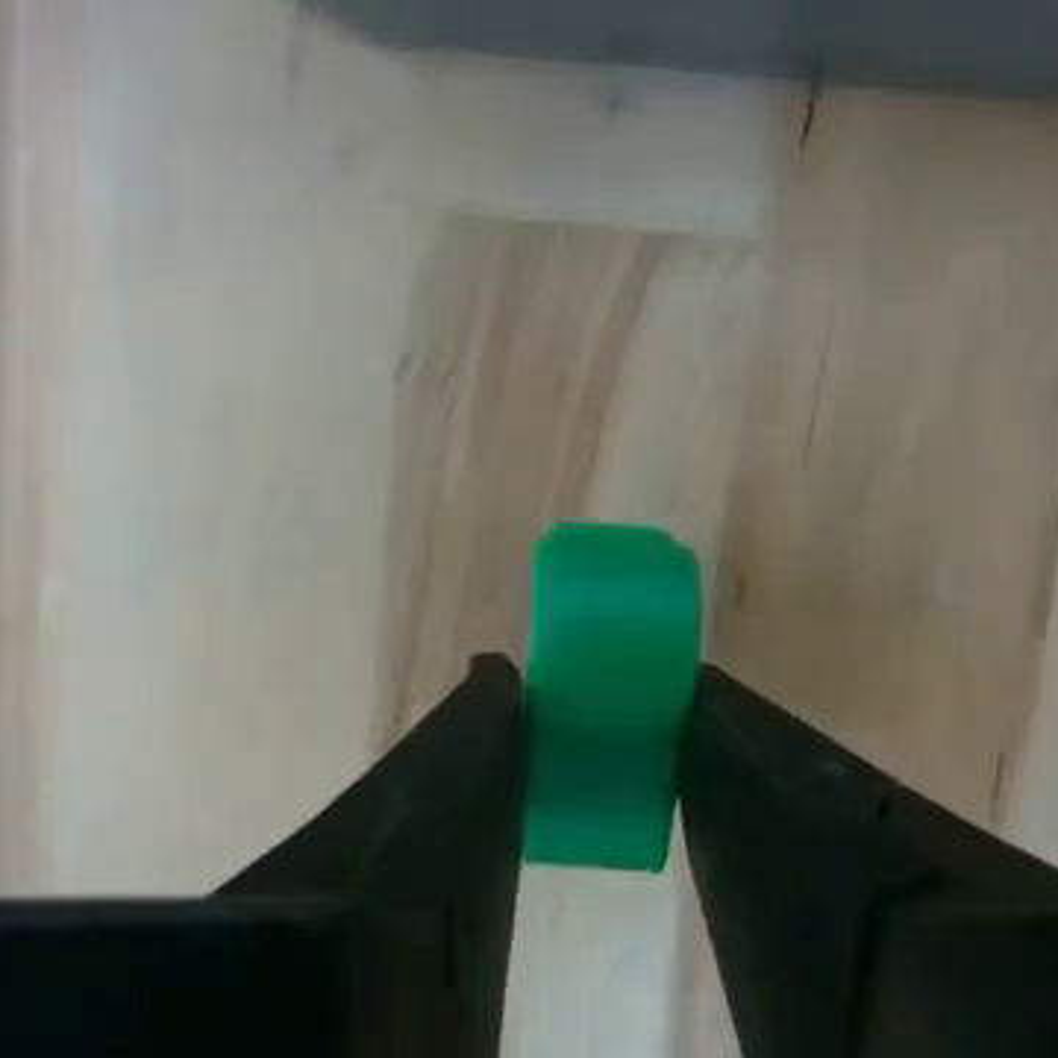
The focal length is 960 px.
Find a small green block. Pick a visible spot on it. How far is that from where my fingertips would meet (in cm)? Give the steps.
Where the fingertips would meet: pixel (602, 705), depth ≈ 11.0 cm
Small green block: pixel (612, 665), depth ≈ 9.8 cm
Forward = object depth - fingertip depth = 9.8 - 11.0 = -1.2 cm
Right of the fingertips ≈ 0.0 cm
Down from the fingertips ≈ -0.6 cm
Straight-line distance = √(forward² + right² + down²) = √((-1.2)² + 0.0² + (-0.6)²) = 1.3 cm
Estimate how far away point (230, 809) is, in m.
0.137
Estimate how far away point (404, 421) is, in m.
0.132
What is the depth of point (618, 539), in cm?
10.5
